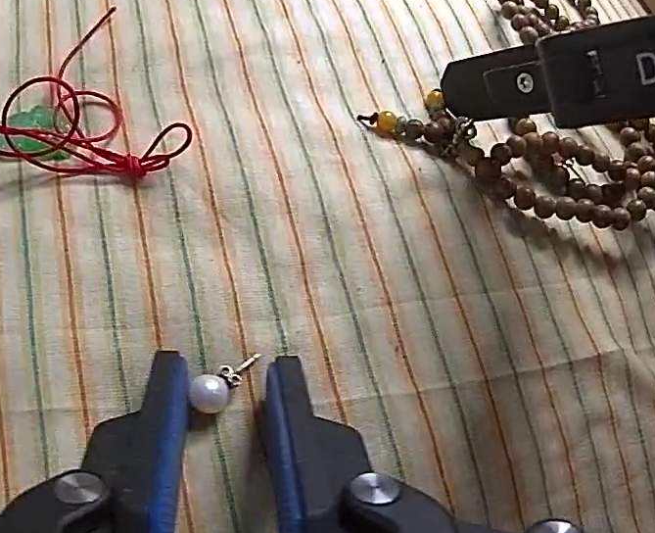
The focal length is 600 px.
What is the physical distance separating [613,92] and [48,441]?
0.132m

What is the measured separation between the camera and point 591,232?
17.1 centimetres

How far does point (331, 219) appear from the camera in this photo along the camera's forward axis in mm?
148

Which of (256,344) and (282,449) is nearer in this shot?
(282,449)

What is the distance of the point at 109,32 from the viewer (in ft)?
0.503

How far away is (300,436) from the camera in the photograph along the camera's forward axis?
9.7 cm

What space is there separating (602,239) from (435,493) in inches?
3.68

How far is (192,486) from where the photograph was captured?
113 mm

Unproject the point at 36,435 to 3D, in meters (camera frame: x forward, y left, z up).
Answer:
(0.107, 0.056, -0.035)

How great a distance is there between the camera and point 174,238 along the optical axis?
0.134m

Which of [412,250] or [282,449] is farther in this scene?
[412,250]

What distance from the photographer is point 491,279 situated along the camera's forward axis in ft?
0.505

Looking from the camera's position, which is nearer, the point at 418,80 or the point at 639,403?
the point at 639,403

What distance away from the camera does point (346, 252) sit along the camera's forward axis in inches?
5.73

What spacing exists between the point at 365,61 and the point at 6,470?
14.7 cm

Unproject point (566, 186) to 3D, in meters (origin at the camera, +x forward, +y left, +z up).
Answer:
(0.174, -0.074, 0.023)

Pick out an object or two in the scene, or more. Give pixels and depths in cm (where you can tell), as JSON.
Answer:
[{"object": "short metal post", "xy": [248, 364], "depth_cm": 12.7}, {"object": "thin red cord", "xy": [34, 126]}]
